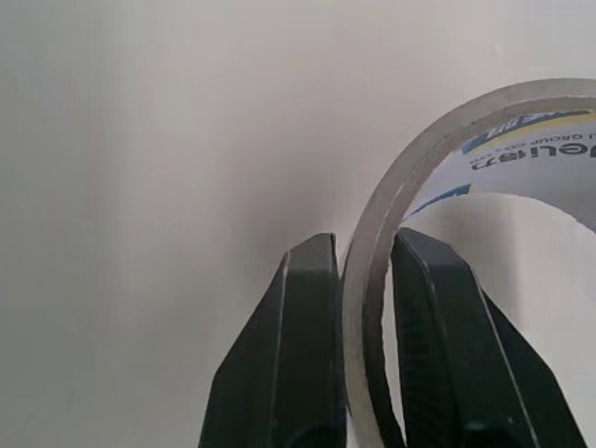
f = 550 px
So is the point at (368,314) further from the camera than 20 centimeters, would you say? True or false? False
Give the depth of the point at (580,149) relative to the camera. Around 9.7 centimeters
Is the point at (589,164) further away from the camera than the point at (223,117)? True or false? False
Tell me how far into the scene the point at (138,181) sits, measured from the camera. Around 14.5 centimeters
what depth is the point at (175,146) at Around 14.9 centimeters
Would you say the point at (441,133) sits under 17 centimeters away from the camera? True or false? True
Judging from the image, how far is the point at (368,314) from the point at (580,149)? Around 5.2 centimeters
